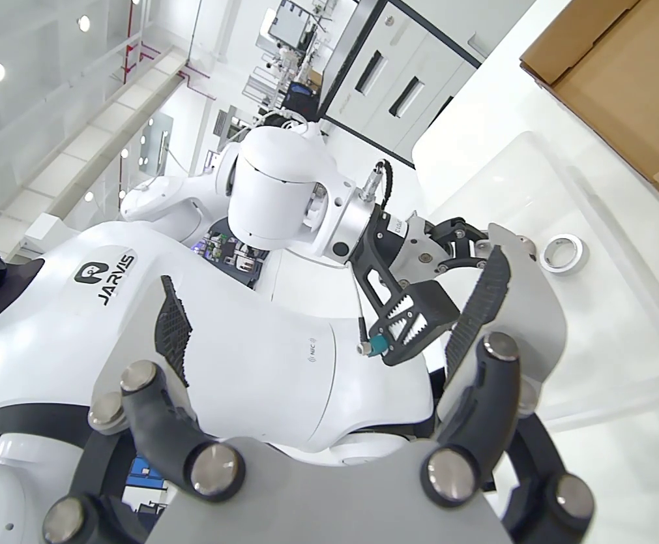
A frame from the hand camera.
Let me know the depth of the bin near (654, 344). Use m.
Estimated at 0.26 m.
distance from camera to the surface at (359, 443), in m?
0.49 m, roughly.
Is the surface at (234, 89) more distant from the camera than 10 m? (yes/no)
No
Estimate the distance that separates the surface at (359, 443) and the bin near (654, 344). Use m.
Around 0.40 m.
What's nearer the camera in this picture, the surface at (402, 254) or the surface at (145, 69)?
Pretty sure it's the surface at (402, 254).
